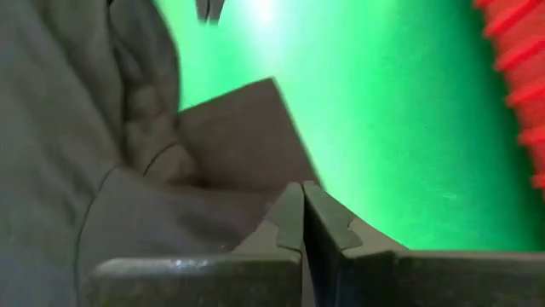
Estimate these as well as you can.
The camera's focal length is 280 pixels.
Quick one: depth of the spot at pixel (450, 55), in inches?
Around 10.1 in.
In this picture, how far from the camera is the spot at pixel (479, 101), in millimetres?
It's roughly 246 mm from the lens.
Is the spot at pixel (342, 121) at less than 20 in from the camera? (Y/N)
Y
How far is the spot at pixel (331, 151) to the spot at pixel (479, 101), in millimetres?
They're about 147 mm apart.
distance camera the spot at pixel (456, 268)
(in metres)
Around 0.034 m.
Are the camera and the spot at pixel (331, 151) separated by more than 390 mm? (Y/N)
N
